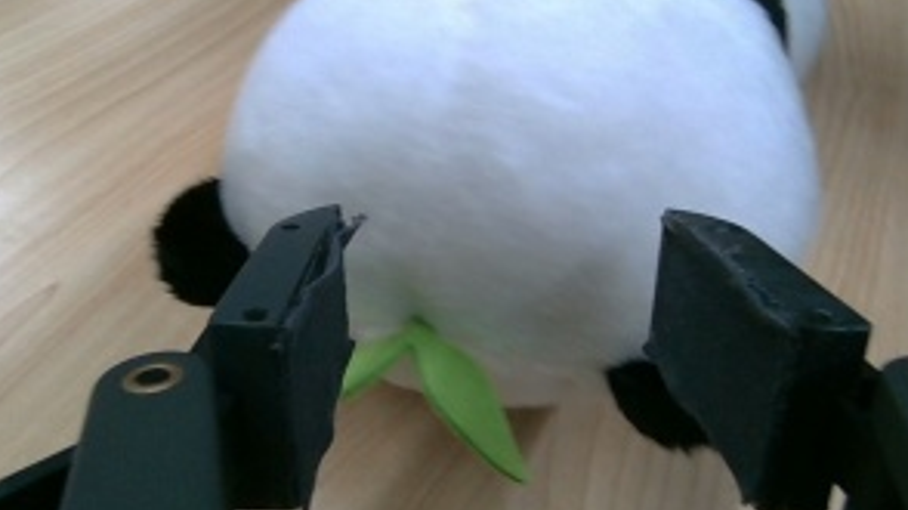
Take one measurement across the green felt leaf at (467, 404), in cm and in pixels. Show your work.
Actual size: about 1.4 cm
Endpoints: (448, 424), (490, 382)
Apparent size = sqrt((490 - 448)^2 + (424 - 382)^2) = 59 px
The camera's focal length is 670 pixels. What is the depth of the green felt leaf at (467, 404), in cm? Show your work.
Distance = focal length * actual size / apparent size = 670 * 1.4 / 59 = 15.9 cm
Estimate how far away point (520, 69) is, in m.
0.13
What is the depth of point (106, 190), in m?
0.24
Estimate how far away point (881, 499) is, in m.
0.07
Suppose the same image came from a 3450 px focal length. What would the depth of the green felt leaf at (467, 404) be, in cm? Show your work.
Distance = focal length * actual size / apparent size = 3450 * 1.4 / 59 = 81.9 cm
